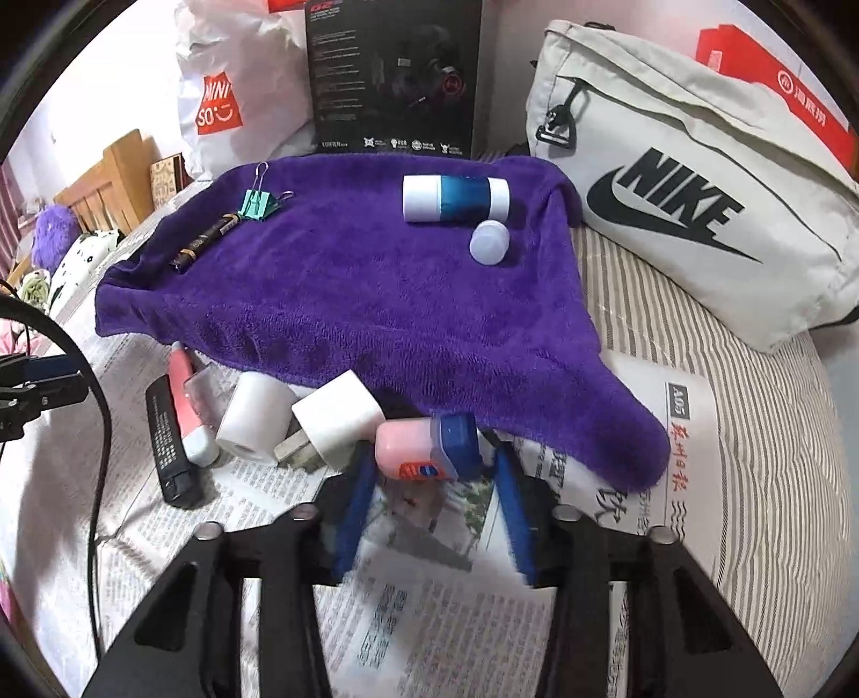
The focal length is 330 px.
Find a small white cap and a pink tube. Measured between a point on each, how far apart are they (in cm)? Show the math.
Small white cap: pixel (489, 243), depth ≈ 18.8 cm
Pink tube: pixel (186, 398), depth ≈ 13.1 cm
Gap across the image ≈ 18.2 cm
Depth gap = 18.8 - 13.1 = 5.7 cm
Straight-line distance = √(gap across the image² + depth gap²) = √(18.2² + 5.7²) = 19.1 cm
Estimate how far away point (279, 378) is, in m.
0.149
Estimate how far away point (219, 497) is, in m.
0.115
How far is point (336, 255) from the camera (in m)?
0.206
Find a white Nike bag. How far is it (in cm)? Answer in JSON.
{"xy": [692, 177], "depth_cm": 15.0}
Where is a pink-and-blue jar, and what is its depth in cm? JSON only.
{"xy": [424, 449], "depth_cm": 10.3}
